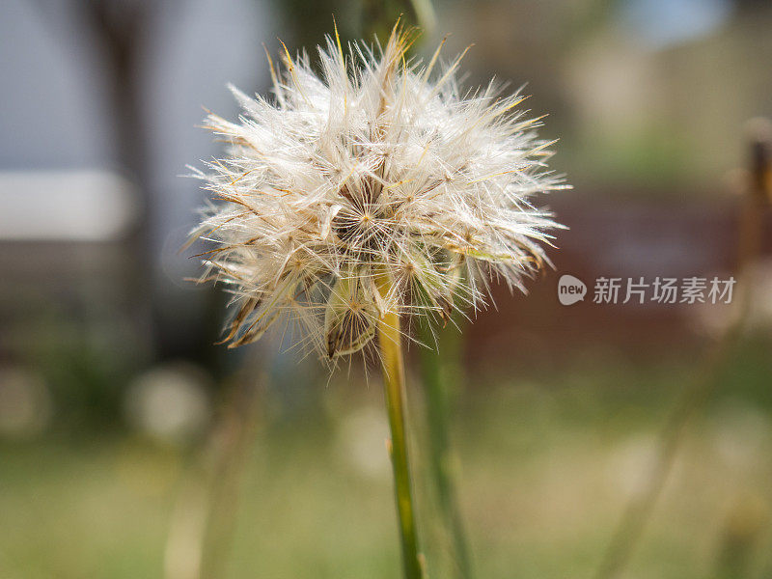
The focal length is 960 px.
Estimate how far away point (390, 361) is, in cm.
10.0
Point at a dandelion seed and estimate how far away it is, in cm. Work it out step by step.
Pixel: (371, 197)
Endpoints: (194, 234), (547, 153)
Span in pixels = √((547 − 194)² + (234 − 153)²) = 362 px
Real span ≈ 4.1 cm
Distance = focal length × real span / span in pixels = 960 × 4.1 / 362 = 10.9 cm
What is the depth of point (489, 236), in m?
0.107
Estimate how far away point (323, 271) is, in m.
0.106
